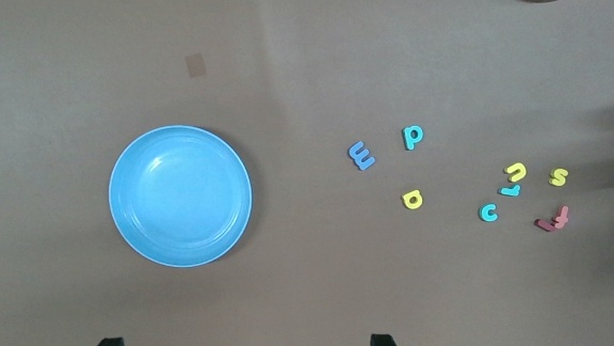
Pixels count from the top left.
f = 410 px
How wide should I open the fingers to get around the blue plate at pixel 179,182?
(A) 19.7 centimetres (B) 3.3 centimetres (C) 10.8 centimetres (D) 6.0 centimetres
(A) 19.7 centimetres
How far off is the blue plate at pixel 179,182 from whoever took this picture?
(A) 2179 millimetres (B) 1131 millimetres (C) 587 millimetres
(C) 587 millimetres
